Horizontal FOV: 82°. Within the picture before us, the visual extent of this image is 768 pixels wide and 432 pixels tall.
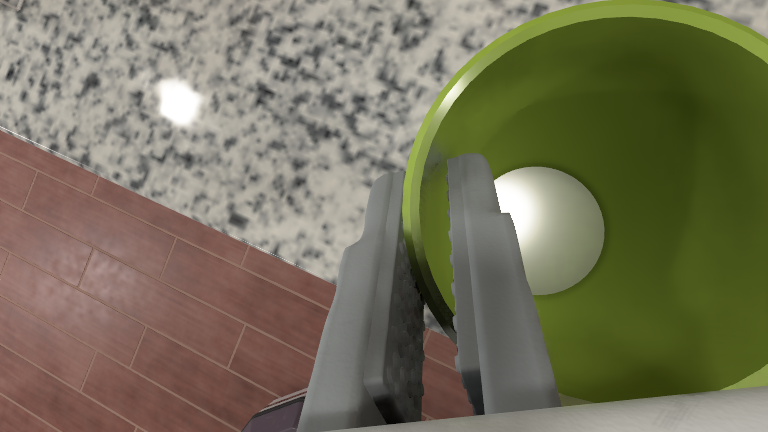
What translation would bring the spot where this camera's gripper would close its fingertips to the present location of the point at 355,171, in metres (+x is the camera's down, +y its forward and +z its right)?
(-0.021, 0.217, -0.040)

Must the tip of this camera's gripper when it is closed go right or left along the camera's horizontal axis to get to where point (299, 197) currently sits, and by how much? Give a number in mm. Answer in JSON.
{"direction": "left", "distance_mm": 88}

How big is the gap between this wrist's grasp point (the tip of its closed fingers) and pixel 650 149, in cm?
7.3

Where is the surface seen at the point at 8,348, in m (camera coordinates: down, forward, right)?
(0.461, 1.531, -1.307)

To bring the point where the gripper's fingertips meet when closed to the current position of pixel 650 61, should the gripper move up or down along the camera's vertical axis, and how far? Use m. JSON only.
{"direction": "up", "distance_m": 0.023}

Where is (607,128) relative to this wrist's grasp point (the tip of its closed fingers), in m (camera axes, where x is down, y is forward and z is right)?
(-0.015, 0.010, 0.062)

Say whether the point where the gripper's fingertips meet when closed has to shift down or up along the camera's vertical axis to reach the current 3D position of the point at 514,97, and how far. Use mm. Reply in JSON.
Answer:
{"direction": "up", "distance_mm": 20}

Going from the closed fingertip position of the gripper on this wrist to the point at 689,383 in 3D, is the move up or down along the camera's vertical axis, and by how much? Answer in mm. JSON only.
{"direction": "down", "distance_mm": 52}

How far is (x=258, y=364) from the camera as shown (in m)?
1.34

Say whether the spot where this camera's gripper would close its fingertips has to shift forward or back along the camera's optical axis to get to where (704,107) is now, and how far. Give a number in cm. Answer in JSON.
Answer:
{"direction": "back", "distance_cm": 3.1}

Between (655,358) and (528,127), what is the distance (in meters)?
0.09

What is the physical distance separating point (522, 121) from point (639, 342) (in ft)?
0.26

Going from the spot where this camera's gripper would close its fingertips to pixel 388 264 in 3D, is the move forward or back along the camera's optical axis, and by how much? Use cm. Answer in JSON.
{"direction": "back", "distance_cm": 5.1}

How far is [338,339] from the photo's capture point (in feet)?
0.26

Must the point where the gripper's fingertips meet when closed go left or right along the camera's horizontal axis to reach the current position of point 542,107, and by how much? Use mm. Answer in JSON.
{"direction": "right", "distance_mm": 36}

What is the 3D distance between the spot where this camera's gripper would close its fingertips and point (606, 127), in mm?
64

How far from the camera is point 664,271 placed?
148 mm

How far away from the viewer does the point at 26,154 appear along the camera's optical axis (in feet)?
5.13

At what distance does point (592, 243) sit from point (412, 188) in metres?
0.15

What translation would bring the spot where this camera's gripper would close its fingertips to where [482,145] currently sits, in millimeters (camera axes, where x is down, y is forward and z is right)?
(-9, 11, 18)
